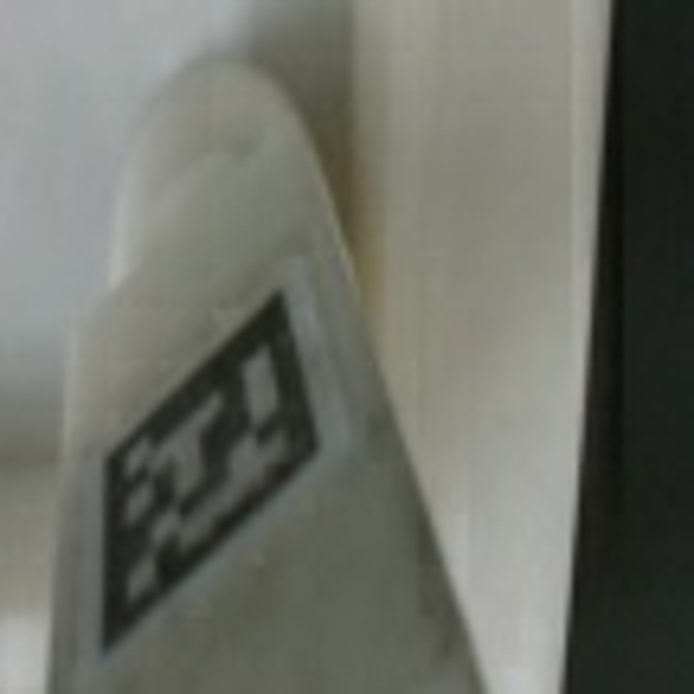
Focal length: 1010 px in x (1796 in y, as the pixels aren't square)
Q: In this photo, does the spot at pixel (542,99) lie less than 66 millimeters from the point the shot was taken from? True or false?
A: False.
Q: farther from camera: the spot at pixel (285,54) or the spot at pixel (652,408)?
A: The spot at pixel (652,408) is the more distant one.
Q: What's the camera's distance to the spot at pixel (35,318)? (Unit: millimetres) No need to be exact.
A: Maybe 147 millimeters.
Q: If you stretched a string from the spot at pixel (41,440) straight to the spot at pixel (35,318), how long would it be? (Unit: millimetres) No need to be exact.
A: Close to 11 millimeters.
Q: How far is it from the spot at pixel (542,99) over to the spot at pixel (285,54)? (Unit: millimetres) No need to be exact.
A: roughly 38 millimeters
